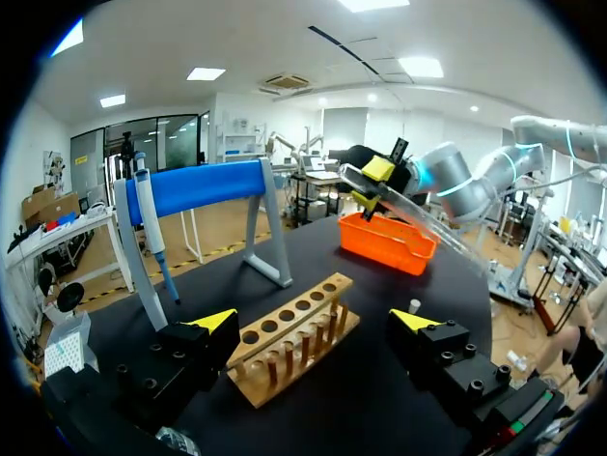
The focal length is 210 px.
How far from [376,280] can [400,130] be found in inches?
207.85

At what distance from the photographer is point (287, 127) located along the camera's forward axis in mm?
5338

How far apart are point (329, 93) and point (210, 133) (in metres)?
2.956

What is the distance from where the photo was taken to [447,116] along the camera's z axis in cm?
344.4

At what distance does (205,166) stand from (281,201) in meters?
3.871

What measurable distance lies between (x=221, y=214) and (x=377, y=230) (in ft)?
10.249

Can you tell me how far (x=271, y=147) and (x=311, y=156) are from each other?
2.630 feet

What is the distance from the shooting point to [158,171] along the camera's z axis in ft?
14.361

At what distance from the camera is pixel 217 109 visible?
3.909 meters

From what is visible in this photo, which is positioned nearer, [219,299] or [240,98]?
[219,299]

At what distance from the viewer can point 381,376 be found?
0.765 feet

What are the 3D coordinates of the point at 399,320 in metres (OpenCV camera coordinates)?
(0.047, 0.045, 0.086)

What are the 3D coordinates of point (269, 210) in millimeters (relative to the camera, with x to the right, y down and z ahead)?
(-68, -36, 409)

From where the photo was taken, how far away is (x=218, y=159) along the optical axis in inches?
172.99

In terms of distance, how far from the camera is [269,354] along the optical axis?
0.263m

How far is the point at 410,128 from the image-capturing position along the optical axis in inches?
166.03

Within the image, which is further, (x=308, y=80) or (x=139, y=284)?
(x=308, y=80)

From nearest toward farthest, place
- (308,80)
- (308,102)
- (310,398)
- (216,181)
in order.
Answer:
(310,398), (216,181), (308,80), (308,102)

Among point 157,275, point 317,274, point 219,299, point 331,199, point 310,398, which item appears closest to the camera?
point 310,398

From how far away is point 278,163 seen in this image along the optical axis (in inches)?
205.93

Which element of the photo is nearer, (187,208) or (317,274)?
(187,208)

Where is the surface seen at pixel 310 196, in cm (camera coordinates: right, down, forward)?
(10.4, -48.7, 316.2)

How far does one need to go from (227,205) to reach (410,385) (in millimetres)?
4087
